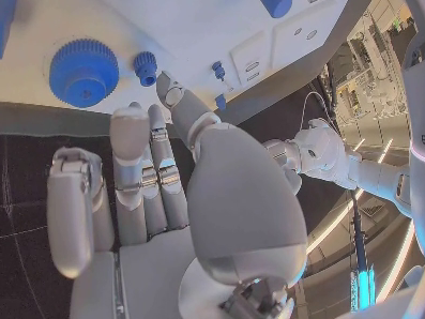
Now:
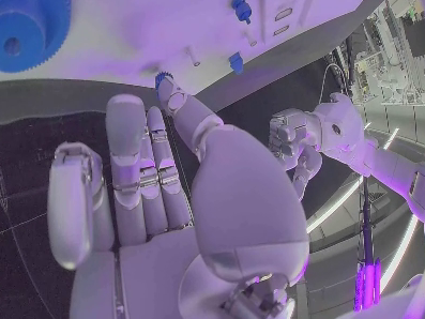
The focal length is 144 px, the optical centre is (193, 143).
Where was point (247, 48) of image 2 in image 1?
[227, 92]
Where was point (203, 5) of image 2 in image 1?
[193, 71]
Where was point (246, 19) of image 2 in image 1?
[221, 78]
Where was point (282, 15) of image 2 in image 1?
[251, 67]
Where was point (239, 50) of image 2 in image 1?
[222, 93]
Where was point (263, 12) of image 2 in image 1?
[236, 68]
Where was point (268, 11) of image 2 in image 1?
[239, 67]
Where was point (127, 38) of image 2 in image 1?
[144, 90]
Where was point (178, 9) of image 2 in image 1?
[177, 74]
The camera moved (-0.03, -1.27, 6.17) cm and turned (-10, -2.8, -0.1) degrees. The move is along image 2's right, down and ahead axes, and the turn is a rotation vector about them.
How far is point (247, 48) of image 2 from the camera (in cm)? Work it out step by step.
In image 1: (227, 92)
Lens distortion: too large to triangulate
Estimated depth ~ 19.8 cm
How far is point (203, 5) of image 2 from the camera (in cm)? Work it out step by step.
In image 1: (193, 71)
Lens distortion: too large to triangulate
Estimated depth ~ 9.8 cm
